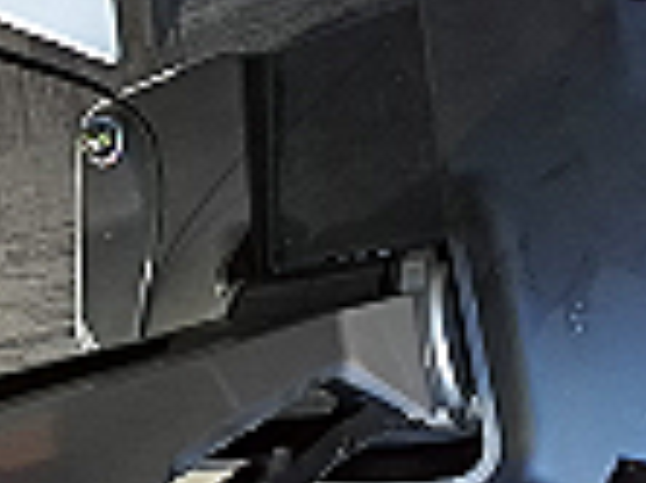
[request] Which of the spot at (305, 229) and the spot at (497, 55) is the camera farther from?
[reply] spot at (305, 229)
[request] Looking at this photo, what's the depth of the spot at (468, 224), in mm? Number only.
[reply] 394
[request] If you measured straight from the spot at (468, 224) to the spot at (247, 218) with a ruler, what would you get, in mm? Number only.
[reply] 209
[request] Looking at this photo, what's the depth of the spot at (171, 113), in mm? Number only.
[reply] 549
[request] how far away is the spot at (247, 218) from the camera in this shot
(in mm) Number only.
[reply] 489
